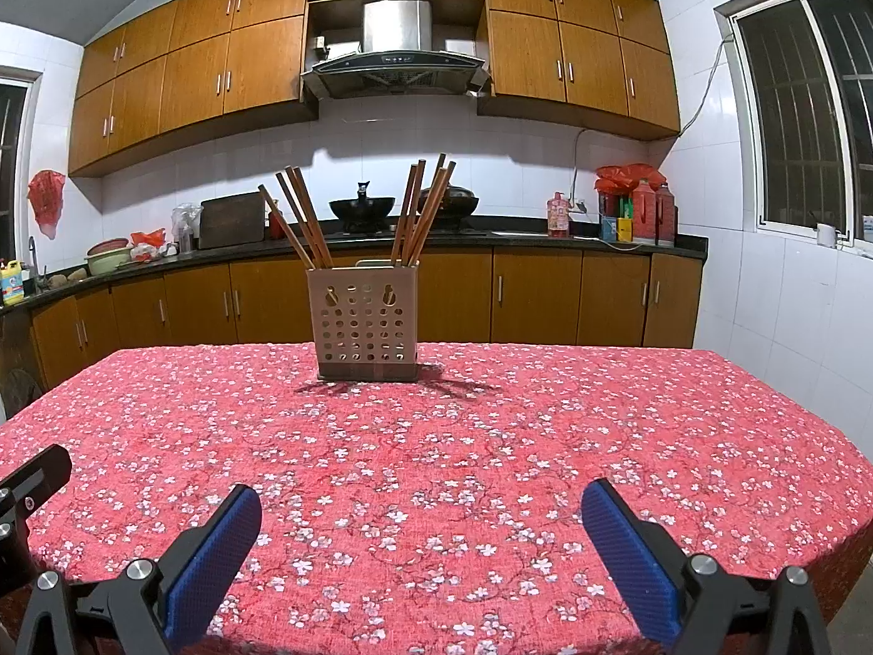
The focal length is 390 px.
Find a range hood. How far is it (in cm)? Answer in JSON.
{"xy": [397, 62], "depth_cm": 129.4}
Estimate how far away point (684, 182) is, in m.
1.555
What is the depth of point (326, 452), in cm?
32.8
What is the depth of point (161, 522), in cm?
22.5
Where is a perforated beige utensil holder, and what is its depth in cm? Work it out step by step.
Pixel: (365, 305)
Endpoints: (313, 321), (416, 321)
Apparent size = 416 - 313 = 103 px
Physical size: about 12.5 cm
Distance = focal length * physical size / apparent size = 390 * 12.5 / 103 = 47.3 cm
